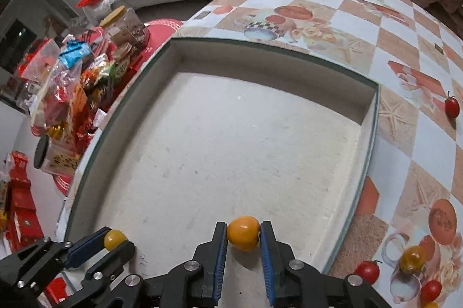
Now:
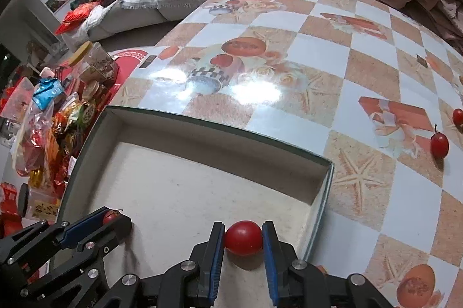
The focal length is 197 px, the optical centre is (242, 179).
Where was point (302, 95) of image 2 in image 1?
[345, 51]
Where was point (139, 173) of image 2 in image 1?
[200, 92]
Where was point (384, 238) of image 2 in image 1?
[414, 165]
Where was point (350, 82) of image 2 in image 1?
[380, 49]
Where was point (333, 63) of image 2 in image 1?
[367, 34]
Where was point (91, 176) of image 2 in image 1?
[144, 97]
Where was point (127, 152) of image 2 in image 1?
[187, 77]
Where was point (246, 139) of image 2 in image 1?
[311, 64]
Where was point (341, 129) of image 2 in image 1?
[375, 78]
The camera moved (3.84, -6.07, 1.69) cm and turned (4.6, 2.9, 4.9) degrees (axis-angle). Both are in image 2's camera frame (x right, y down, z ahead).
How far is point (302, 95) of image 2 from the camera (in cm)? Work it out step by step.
Same point in image 1: (345, 51)
Lens distortion: too large to triangulate
Depth by eye ≈ 15.8 cm
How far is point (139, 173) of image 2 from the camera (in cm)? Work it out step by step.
Same point in image 1: (200, 92)
Lens distortion: too large to triangulate
Depth by eye ≈ 16.1 cm
